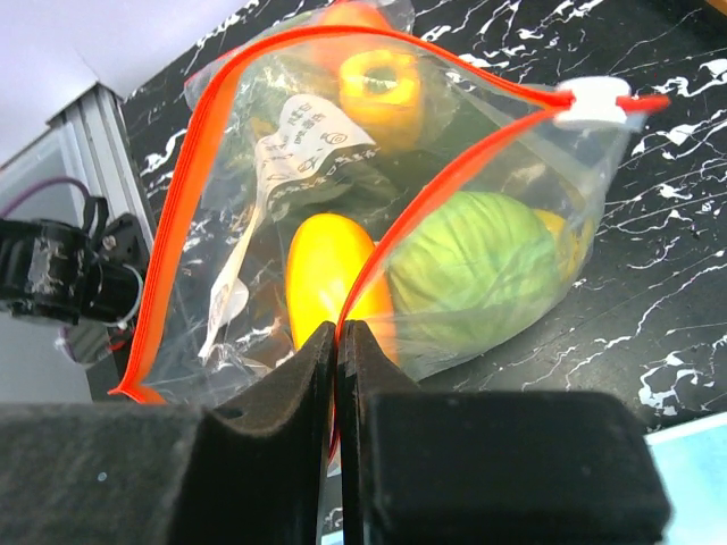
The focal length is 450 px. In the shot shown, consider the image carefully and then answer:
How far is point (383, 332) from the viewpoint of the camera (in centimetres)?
24.0

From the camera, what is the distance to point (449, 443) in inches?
1.30

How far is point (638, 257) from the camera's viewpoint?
326 mm

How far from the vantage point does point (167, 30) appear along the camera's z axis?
0.556 metres

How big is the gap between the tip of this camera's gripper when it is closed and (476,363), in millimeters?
223

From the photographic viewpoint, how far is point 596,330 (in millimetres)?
323

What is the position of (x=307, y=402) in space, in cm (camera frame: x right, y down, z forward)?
(-1.1, 2.4, 8.5)

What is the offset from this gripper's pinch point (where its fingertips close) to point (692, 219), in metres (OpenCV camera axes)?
(0.246, -0.058, 0.171)

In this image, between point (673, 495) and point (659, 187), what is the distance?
1.223 ft

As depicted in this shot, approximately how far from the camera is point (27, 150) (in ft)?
2.008

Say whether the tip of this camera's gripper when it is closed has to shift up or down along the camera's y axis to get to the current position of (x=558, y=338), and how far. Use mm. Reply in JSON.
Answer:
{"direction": "down", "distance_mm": 29}

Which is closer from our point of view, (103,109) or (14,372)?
(14,372)

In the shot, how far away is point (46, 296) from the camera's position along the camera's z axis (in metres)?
0.343

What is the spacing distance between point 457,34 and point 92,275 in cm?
40.7

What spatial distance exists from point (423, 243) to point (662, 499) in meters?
0.219

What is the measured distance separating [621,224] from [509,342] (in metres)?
0.123

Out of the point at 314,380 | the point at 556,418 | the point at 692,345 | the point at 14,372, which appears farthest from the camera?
the point at 14,372

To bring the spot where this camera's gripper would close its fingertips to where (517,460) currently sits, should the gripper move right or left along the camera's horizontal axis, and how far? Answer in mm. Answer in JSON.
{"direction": "right", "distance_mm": 19}

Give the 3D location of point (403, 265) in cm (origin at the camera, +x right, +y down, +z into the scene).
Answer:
(2.2, -0.6, 24.5)

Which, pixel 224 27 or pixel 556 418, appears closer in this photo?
pixel 556 418

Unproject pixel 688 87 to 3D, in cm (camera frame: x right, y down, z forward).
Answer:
(25.3, -14.7, 34.4)

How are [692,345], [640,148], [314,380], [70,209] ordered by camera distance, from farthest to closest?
[70,209] > [640,148] > [692,345] > [314,380]

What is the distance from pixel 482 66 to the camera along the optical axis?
0.405 metres

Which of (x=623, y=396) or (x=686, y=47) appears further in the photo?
(x=686, y=47)

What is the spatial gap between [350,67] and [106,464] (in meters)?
0.396

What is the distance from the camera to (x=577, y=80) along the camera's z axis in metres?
0.371
